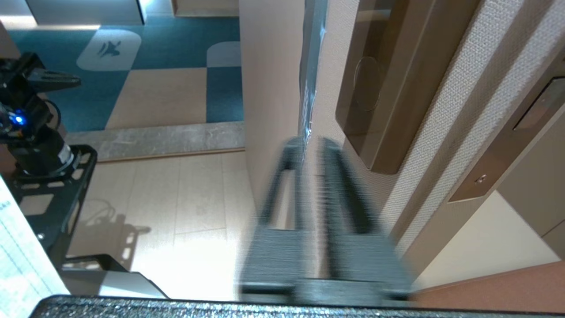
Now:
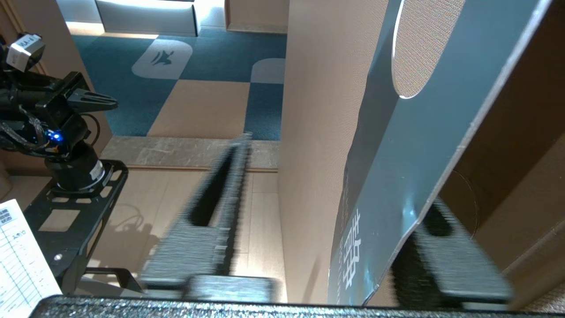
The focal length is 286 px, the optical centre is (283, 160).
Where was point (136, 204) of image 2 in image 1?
[105, 197]
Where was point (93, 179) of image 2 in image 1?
[63, 162]
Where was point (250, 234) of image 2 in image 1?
[225, 210]
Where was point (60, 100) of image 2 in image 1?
[20, 79]
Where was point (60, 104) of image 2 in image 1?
[20, 85]
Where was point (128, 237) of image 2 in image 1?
[102, 229]
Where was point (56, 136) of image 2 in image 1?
[19, 119]
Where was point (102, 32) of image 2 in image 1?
[35, 26]
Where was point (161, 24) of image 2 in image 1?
[103, 14]
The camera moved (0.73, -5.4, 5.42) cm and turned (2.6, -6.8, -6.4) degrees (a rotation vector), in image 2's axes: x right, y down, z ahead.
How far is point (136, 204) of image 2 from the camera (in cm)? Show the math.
Same point in image 1: (105, 197)
Lens distortion: small
Without the rotation = (105, 197) rotated by (-2.6, 6.8, 6.4) degrees = (145, 190)
Parallax in y = 190 - 204 = -14 px
Pixels from centre = 190 - 160 = 30 px
Depth = (focal length * move down - pixels from centre * move ahead) / parallax = (286 * (-5.4) - 30 * 5.42) / (-14) = (-1544.4 - 162.6) / (-14) = -1707 / (-14) = 121.9 cm
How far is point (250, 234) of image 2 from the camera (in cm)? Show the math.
Same point in image 1: (225, 210)
Lens distortion: small
Without the rotation = (225, 210) rotated by (-2.6, 6.8, 6.4) degrees = (253, 218)
Parallax in y = 218 - 234 = -16 px
Pixels from centre = 218 - 160 = 58 px
Depth = (focal length * move down - pixels from centre * move ahead) / parallax = (286 * (-5.4) - 58 * 5.42) / (-16) = (-1544.4 - 314.36) / (-16) = -1858.76 / (-16) = 116.2 cm
